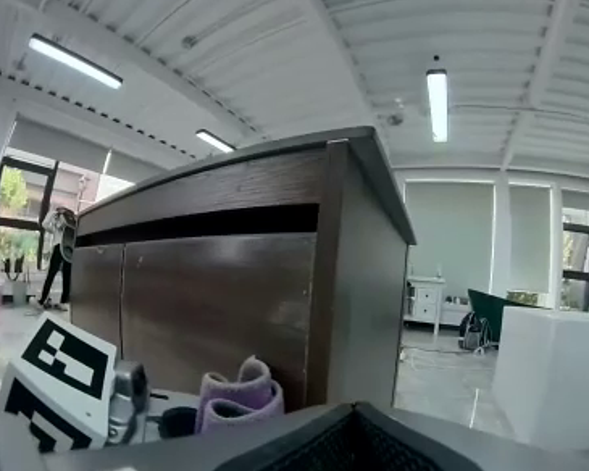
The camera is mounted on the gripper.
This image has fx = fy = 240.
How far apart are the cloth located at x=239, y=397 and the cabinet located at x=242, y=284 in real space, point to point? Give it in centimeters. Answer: approx. 11 cm
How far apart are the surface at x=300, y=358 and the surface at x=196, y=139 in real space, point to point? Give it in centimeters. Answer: approx. 506 cm
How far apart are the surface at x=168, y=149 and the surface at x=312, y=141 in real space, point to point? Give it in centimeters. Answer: approx. 545 cm
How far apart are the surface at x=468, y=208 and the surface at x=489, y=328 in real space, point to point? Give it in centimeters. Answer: approx. 213 cm
